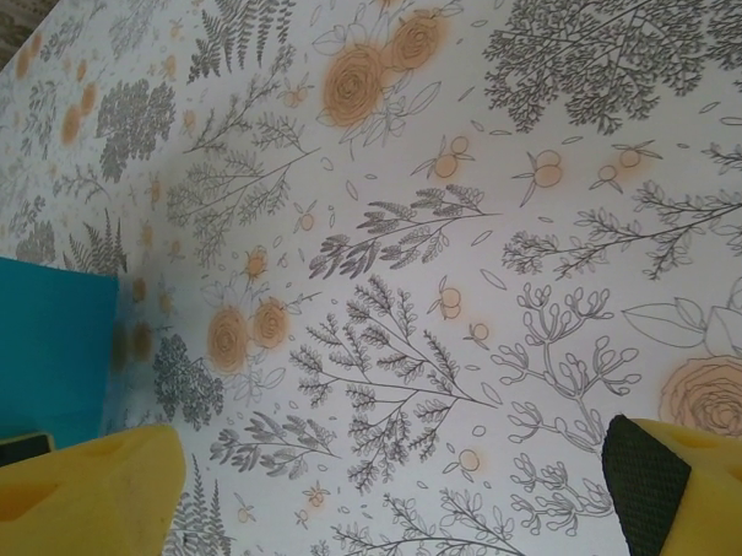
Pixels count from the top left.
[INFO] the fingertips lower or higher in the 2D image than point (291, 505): higher
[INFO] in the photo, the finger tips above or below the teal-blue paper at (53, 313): below
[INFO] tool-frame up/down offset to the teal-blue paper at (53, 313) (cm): down: 10.0
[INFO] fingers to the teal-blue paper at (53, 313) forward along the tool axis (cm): 21.4
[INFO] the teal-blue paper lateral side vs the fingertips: left
